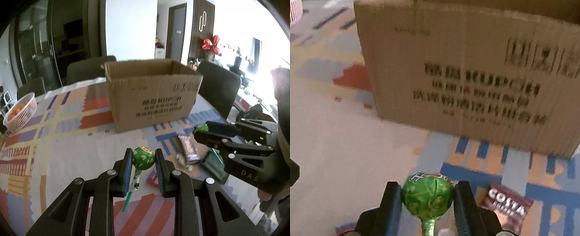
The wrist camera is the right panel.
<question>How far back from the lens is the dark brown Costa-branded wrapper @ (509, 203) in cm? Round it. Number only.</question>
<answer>21</answer>
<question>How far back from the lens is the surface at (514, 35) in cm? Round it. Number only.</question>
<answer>18</answer>
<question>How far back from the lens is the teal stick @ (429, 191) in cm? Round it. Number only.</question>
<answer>11</answer>
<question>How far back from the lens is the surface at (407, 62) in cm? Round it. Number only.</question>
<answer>23</answer>
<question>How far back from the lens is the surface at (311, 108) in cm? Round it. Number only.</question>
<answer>33</answer>
